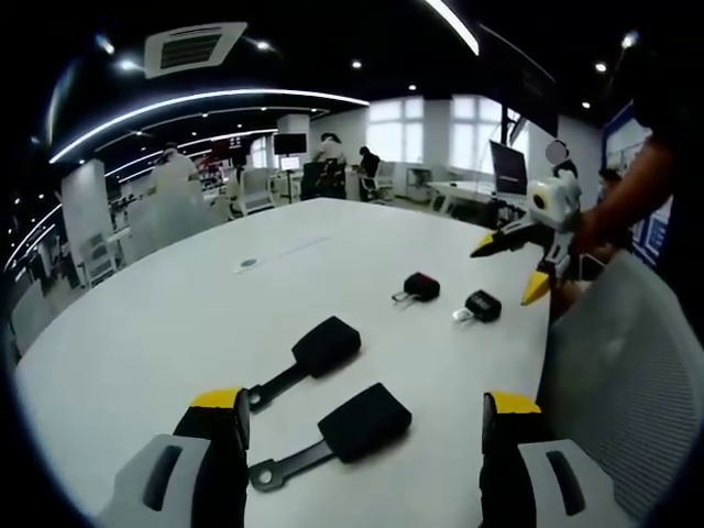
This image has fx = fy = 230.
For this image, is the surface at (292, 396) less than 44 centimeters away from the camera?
yes
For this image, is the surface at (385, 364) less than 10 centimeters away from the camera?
no
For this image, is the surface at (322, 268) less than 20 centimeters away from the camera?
no
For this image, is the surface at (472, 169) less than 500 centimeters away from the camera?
yes
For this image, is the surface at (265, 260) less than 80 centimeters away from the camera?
yes
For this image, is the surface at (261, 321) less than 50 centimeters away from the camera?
yes
